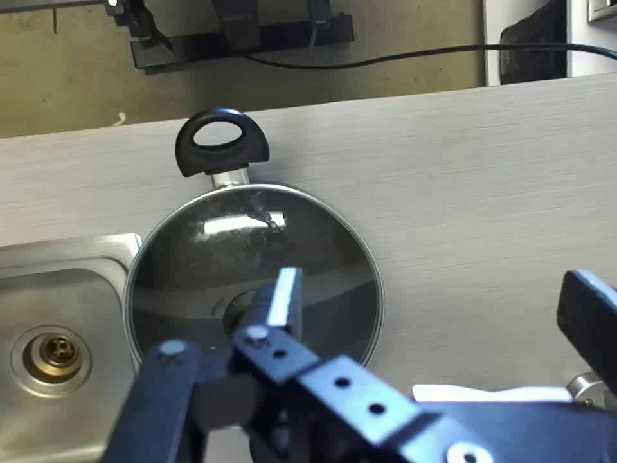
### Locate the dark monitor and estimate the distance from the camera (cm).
I don't see the dark monitor anywhere in the frame.

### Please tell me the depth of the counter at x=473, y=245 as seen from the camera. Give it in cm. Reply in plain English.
I'd say 56 cm.

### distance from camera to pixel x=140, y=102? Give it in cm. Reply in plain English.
Maybe 143 cm.

